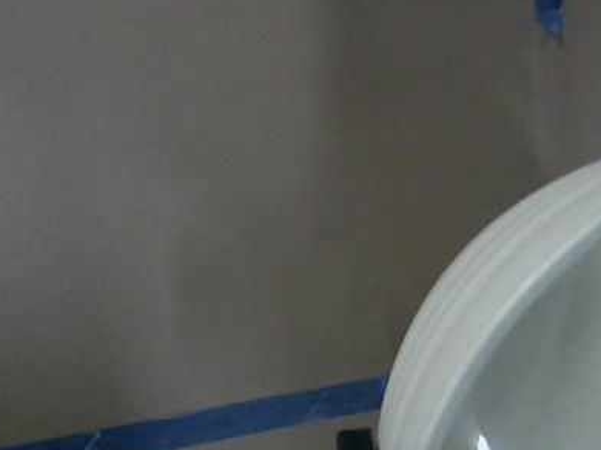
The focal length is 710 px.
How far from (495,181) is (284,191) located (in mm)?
61

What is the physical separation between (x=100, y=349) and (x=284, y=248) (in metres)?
0.05

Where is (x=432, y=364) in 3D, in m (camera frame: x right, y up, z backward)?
(0.026, -0.028, -0.141)

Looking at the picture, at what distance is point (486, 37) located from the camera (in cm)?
19.4

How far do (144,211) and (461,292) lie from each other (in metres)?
0.08

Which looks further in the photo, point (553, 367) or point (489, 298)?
point (553, 367)

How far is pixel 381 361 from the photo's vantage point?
0.20m

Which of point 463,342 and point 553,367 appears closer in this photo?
point 463,342

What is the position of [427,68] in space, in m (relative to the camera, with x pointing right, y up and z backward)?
(0.034, 0.042, -0.192)

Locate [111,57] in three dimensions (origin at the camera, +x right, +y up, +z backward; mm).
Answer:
(-46, 41, -177)

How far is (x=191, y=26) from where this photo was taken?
0.587 feet

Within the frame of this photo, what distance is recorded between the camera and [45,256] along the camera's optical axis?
0.18 meters

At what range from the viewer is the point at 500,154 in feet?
0.66

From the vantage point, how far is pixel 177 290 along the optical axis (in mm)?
190

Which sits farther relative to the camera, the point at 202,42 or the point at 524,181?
the point at 524,181

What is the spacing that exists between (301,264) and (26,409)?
8.0cm

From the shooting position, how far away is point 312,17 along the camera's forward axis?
0.604 ft

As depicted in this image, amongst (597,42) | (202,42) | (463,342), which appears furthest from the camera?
(597,42)

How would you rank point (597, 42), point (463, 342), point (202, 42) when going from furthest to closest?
point (597, 42) → point (202, 42) → point (463, 342)

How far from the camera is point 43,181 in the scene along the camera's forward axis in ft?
0.59

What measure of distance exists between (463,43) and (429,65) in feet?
0.04

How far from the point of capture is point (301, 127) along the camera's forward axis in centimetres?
18.8

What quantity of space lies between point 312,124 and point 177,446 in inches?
3.73
